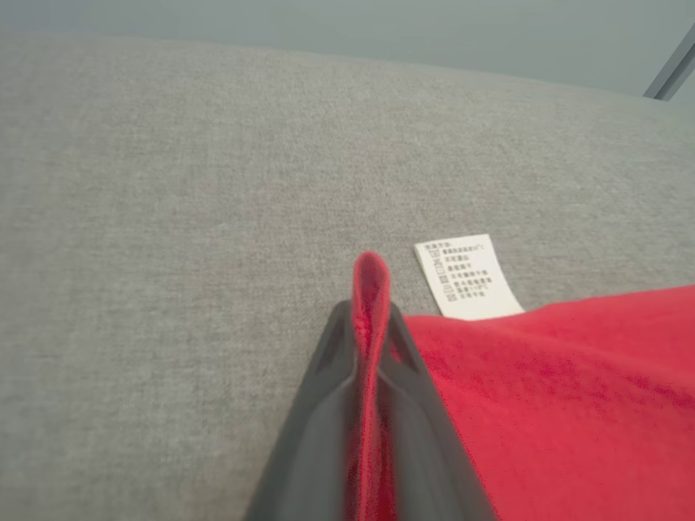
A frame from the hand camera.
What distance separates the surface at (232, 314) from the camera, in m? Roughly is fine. 0.11 metres.
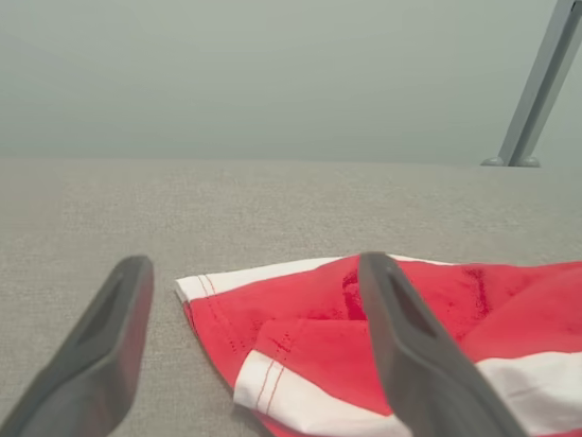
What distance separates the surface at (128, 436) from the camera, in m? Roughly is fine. 0.21 metres.
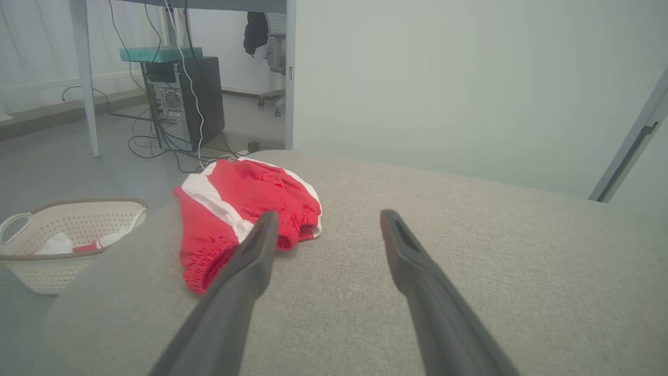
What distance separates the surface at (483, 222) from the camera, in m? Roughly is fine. 0.35 metres.
